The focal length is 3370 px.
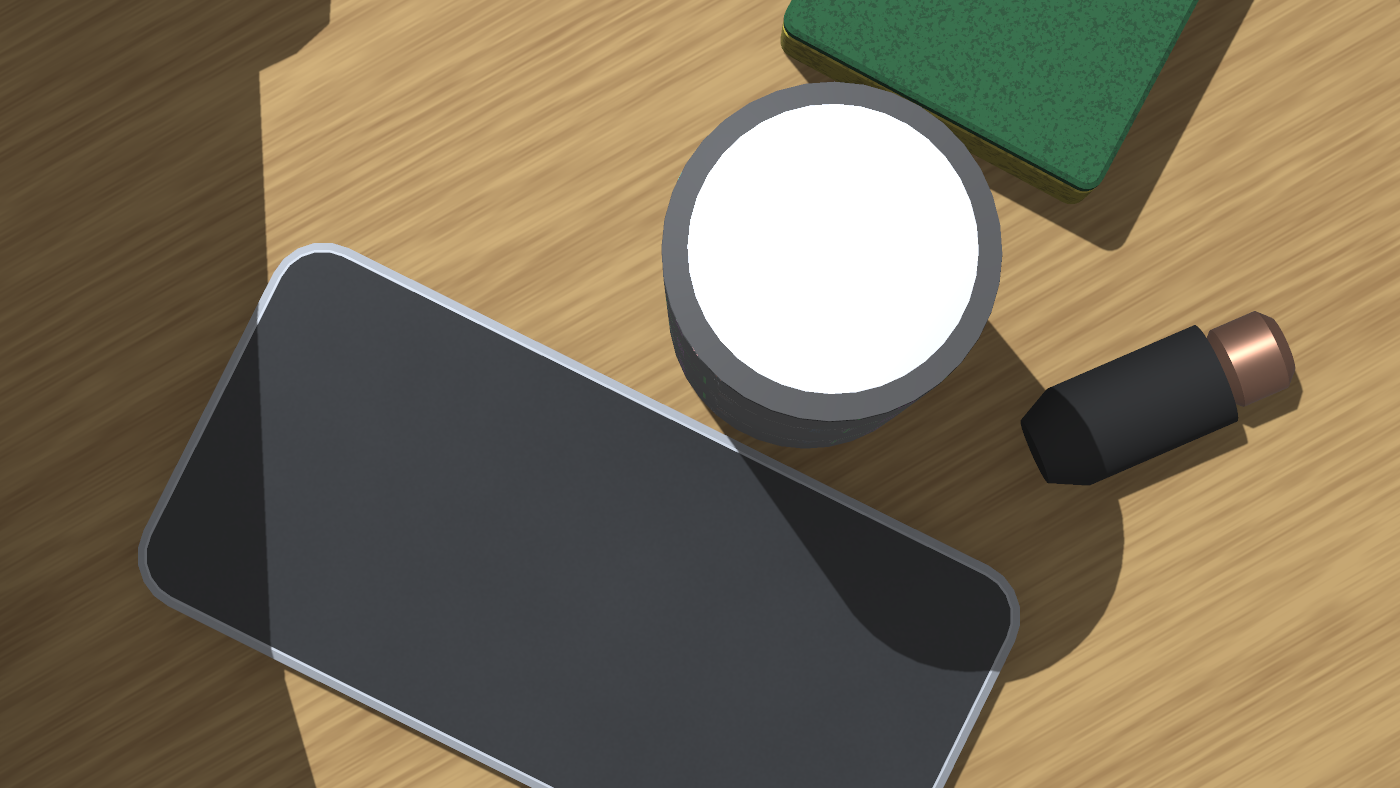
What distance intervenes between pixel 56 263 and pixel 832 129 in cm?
19.8

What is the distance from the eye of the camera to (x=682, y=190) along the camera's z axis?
524 mm

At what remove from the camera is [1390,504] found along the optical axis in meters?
0.65

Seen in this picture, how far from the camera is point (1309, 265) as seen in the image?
2.149ft

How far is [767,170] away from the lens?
0.52m

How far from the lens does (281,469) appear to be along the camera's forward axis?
645mm

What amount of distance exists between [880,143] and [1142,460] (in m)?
0.14

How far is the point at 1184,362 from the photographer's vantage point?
635 mm

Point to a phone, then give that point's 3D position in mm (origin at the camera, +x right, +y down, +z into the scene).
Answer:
(557, 559), at (-27, 32, 644)

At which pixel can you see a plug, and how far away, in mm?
[1155, 399], 633 mm

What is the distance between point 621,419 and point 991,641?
0.08m

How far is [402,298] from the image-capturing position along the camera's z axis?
0.65 metres

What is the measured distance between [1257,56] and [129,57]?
220mm

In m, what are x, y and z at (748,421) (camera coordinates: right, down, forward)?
(0.009, 0.005, 0.594)

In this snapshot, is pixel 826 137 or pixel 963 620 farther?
pixel 963 620

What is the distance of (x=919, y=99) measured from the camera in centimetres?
62.7

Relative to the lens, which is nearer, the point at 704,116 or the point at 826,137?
the point at 826,137

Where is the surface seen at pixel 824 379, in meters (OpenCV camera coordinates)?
(0.019, -0.002, 0.520)
